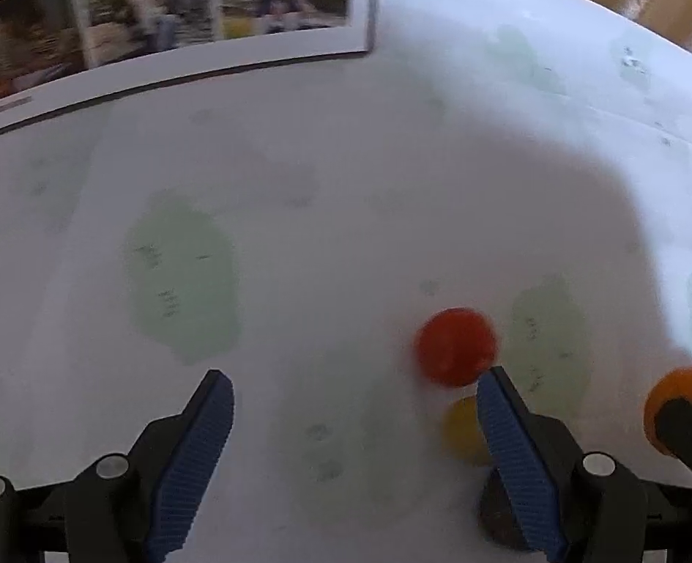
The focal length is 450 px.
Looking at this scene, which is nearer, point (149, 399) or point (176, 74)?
point (149, 399)

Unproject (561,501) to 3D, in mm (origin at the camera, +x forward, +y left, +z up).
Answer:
(68, -38, -40)

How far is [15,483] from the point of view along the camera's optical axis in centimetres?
12.5

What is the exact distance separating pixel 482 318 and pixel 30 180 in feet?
0.683

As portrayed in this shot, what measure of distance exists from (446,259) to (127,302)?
131 millimetres

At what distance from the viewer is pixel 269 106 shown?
20.5 centimetres

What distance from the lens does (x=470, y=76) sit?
23.4 cm

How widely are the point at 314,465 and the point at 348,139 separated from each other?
142 mm

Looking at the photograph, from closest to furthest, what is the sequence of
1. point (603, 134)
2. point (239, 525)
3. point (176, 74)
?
point (239, 525), point (176, 74), point (603, 134)

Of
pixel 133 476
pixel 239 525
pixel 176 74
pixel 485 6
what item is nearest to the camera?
pixel 133 476

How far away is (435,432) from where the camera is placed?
0.520 feet

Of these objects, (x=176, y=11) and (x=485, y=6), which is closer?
(x=176, y=11)

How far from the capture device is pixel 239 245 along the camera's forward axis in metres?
0.176

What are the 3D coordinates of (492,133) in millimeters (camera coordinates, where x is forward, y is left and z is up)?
(219, -77, 77)

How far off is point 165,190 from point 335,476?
13.3cm

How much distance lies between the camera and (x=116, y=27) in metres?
0.168

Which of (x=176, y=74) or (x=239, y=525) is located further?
(x=176, y=74)

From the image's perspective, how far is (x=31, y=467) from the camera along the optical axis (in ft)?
0.422

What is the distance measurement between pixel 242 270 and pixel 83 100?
12.9 cm

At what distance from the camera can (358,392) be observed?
0.161 metres

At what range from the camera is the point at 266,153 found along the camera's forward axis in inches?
7.64

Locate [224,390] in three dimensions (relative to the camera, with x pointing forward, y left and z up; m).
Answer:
(0.113, 0.032, -0.029)
